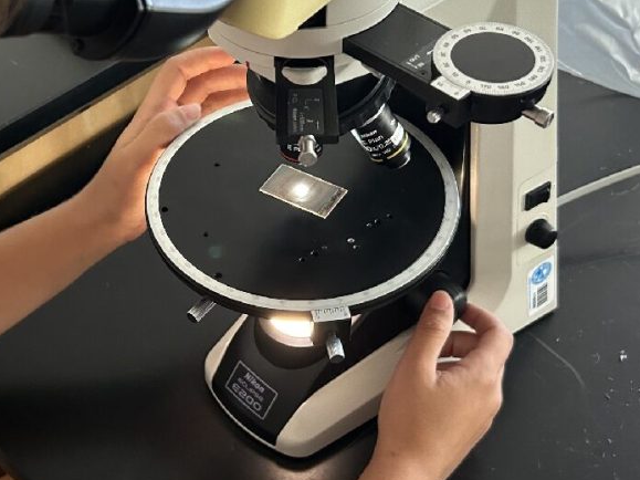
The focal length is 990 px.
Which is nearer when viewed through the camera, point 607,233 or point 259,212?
point 259,212

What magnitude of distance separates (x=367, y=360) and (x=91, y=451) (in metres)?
0.23

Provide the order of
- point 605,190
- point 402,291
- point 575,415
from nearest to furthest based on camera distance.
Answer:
1. point 402,291
2. point 575,415
3. point 605,190

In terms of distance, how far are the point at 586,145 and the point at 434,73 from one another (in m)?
0.49

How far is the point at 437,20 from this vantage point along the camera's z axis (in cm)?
70

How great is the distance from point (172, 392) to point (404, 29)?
38cm

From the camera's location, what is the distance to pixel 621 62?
110 centimetres

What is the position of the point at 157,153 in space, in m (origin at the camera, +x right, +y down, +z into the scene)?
(-0.14, -0.07, 0.83)

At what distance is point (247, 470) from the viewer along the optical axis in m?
0.78

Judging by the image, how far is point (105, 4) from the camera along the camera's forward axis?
0.47m

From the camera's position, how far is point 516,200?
2.62 feet

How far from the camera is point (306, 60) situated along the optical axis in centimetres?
60

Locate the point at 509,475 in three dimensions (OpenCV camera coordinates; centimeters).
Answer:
(14, 18, 78)

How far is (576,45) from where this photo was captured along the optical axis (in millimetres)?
1127

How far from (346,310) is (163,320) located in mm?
270

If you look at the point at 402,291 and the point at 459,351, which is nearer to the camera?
the point at 402,291

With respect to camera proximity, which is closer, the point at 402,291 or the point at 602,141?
the point at 402,291

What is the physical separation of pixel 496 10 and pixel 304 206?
207mm

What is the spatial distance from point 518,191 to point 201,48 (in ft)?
1.13

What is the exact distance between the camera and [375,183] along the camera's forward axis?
761 mm

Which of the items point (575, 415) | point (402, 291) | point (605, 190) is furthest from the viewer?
point (605, 190)

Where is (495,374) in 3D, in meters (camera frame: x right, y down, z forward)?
(0.13, 0.10, 0.76)

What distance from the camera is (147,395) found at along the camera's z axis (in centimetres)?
83
